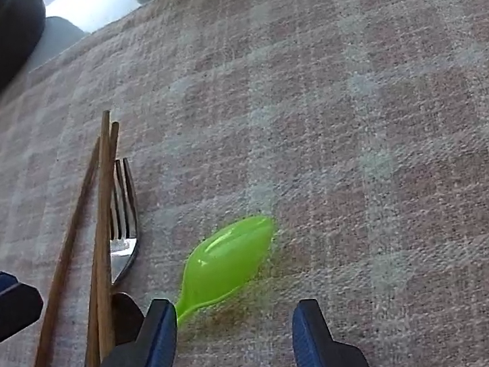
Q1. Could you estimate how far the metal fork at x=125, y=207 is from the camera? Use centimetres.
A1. It's roughly 19.3 centimetres from the lens.

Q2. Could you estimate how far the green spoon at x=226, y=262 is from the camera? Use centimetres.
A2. It's roughly 14.2 centimetres from the lens.

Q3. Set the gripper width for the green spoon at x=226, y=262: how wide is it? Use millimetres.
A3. 22 millimetres or so.

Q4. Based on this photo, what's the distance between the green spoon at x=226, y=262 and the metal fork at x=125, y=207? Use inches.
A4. They're about 2.9 inches apart.

